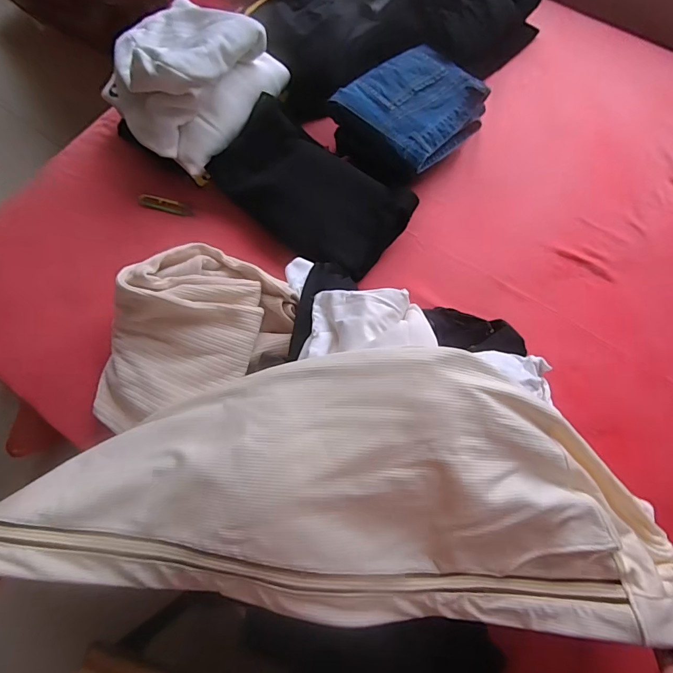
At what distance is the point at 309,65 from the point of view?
0.815 metres

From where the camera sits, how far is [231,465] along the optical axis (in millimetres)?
485

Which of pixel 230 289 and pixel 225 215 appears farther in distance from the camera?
pixel 225 215

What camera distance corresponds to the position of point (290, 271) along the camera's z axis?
0.719 meters

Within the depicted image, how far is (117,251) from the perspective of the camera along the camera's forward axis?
801 mm

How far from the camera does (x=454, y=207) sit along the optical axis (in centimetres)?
78.6

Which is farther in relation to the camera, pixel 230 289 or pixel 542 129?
pixel 542 129

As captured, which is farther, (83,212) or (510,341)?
(83,212)

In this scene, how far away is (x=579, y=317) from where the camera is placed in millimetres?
721

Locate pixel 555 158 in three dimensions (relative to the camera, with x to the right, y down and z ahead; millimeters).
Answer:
(412, -334, 776)

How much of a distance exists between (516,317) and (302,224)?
426mm

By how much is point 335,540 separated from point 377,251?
1.610 ft

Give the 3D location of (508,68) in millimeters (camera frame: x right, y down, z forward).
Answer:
(370, -576, 891)

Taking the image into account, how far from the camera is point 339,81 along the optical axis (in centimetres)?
83.8

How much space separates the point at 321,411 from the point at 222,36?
2.110 feet

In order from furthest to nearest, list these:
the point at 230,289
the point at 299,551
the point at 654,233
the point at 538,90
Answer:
the point at 538,90 > the point at 654,233 > the point at 230,289 > the point at 299,551

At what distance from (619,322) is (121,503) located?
81.1cm

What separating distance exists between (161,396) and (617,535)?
635mm

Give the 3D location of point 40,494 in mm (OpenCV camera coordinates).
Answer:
(-372, 199, 531)

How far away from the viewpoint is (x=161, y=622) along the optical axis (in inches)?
36.15

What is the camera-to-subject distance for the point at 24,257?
77.7 centimetres

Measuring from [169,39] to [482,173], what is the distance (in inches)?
24.56

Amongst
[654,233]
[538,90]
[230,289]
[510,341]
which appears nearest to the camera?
[510,341]
